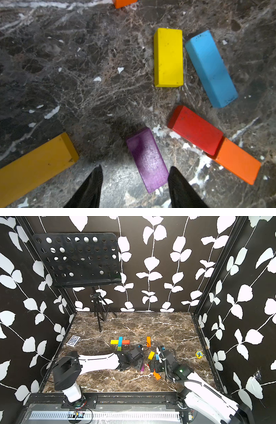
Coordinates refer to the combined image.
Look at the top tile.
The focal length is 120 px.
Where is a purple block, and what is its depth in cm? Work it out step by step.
Position in the image: (147, 159)
Endpoints: (136, 133), (160, 186)
Size in the image = √((160 - 136)² + (186 - 133)²) = 58 px
Actual size ≈ 6.1 cm
Distance = focal length · actual size / size in the image = 120 · 6.1 / 58 = 12.6 cm
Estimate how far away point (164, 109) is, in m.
0.148
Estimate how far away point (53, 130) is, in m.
0.127
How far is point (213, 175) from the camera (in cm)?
15.5
